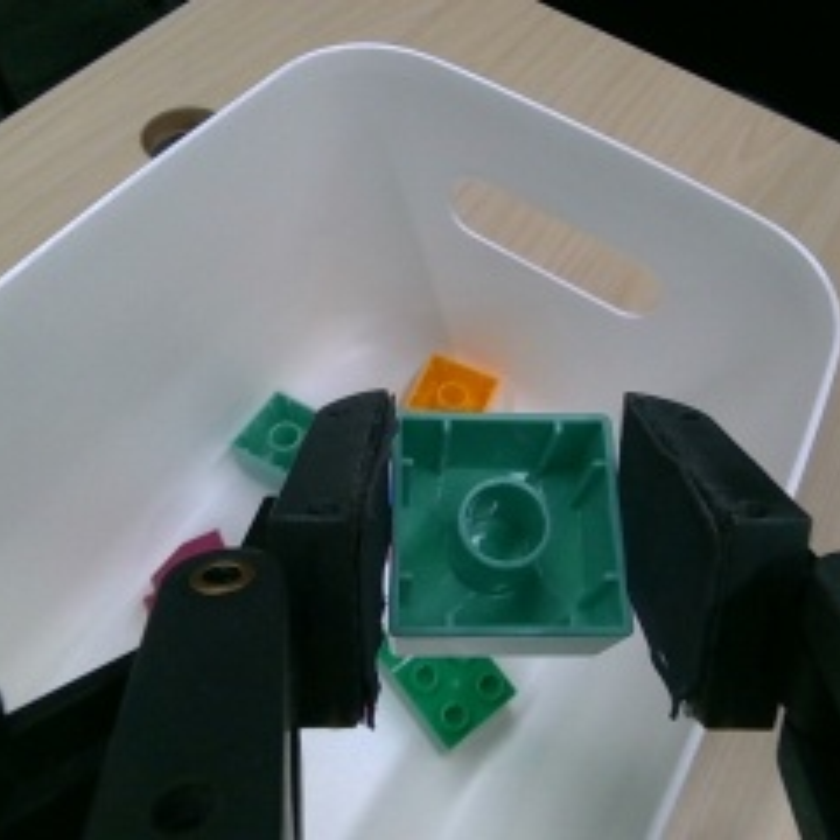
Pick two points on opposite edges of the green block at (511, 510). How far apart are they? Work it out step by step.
Real span ≈ 2.9 cm
Opposite edges: (511, 414), (511, 652)
Span in the image = 652 - 414 = 238 px
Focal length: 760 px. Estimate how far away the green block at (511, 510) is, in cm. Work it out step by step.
Depth = focal length · real span / span in the image = 760 · 2.9 / 238 = 9.3 cm
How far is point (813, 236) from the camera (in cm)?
43.0
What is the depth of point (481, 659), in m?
0.268
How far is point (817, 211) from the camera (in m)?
0.440
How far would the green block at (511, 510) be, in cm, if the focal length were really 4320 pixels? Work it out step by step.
Depth = focal length · real span / span in the image = 4320 · 2.9 / 238 = 52.6 cm
